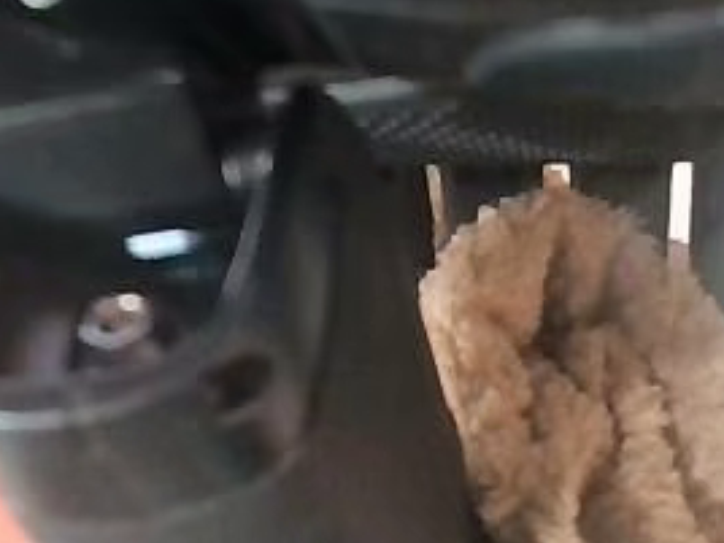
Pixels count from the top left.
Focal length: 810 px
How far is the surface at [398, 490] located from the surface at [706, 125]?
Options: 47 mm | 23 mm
47 mm
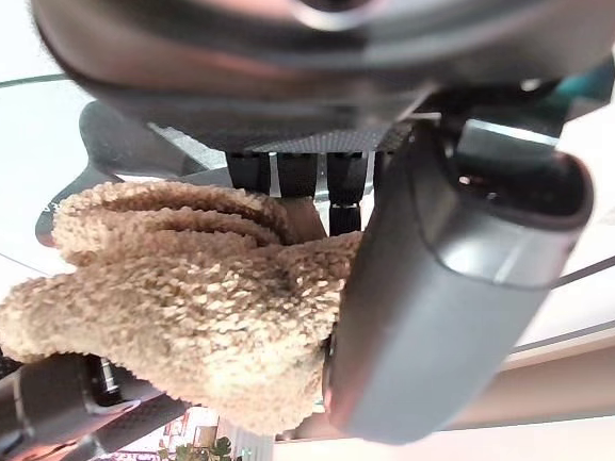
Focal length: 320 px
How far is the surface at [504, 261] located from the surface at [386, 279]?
21 mm.
